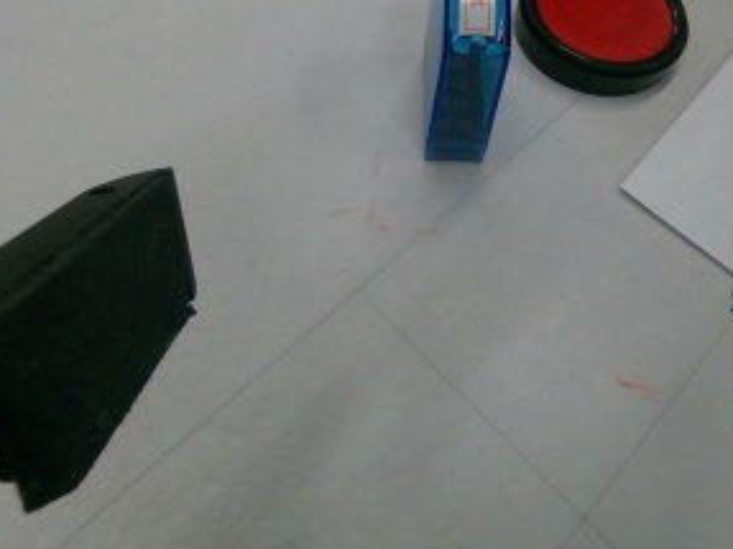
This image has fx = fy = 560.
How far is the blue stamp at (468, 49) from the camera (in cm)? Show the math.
Physical size ≈ 1.9 cm
Endpoints: (439, 47), (508, 52)
Size in the image = √((508 − 439)² + (52 − 47)²) = 69 px
Depth = focal length × physical size / size in the image = 560 × 1.9 / 69 = 15.4 cm
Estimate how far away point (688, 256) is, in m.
0.189
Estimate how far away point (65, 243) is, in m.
0.064
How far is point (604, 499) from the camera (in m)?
0.153
